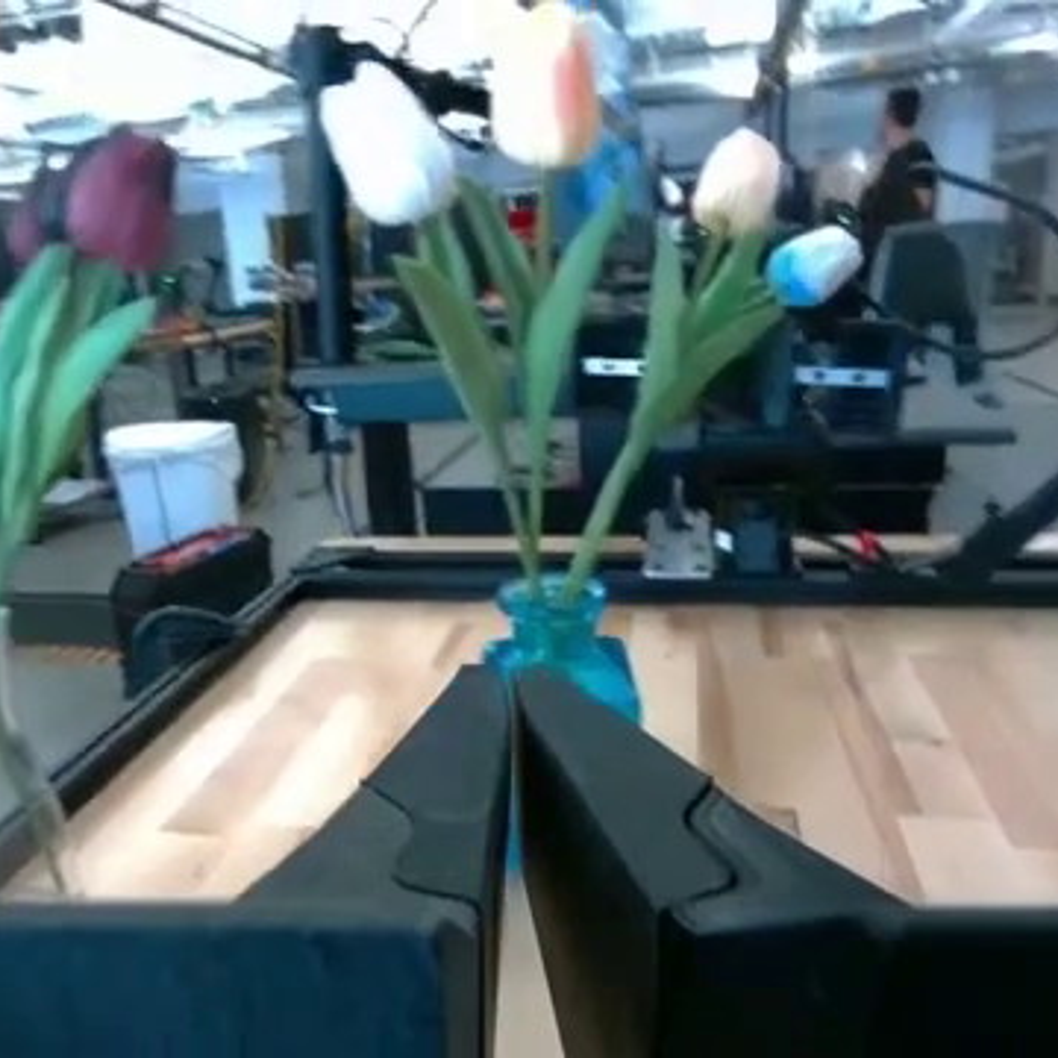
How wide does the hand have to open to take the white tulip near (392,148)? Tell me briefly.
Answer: roughly 0.030 m
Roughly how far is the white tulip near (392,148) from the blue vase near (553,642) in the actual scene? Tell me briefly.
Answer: 0.199 m
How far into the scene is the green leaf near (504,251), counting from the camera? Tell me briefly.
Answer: 0.320 m, roughly.
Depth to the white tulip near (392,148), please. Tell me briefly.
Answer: Looks like 0.278 m.
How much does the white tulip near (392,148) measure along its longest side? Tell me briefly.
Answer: Around 0.047 m, longest side.
